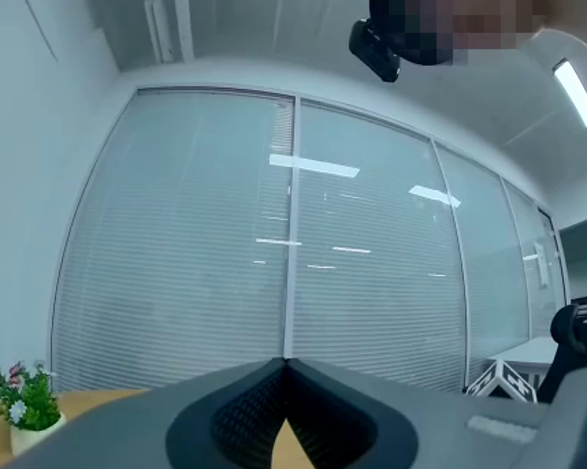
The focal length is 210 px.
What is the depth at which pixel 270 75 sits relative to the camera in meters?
1.25

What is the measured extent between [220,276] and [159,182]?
537mm

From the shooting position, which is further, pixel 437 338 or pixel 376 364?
pixel 437 338

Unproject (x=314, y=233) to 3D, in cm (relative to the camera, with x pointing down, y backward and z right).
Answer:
(-0.7, -91.7, 9.1)

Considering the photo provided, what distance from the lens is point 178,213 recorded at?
32.28 inches

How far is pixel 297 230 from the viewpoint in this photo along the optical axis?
0.90 metres

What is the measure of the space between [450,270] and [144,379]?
5.275ft

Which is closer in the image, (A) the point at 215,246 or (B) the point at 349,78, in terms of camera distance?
(A) the point at 215,246

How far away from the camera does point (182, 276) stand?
2.415 ft

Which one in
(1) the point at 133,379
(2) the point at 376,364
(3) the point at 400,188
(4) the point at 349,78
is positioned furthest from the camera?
(4) the point at 349,78

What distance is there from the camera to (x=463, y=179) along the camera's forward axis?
4.472ft

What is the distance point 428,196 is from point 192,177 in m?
1.33

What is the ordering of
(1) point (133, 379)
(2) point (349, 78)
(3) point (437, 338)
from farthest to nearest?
(2) point (349, 78) > (3) point (437, 338) > (1) point (133, 379)

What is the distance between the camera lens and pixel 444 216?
3.802 ft

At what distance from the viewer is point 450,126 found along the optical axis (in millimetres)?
1609

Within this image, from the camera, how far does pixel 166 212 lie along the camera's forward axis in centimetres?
80.9

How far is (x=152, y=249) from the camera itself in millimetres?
744

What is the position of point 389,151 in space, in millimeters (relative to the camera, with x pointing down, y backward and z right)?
(-534, -1226, 598)

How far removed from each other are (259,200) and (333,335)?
2.192 ft

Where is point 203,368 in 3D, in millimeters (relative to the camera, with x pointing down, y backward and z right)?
(498, -632, -339)

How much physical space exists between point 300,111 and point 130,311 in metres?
1.35

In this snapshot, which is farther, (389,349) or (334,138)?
(334,138)

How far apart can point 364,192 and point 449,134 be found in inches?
51.34
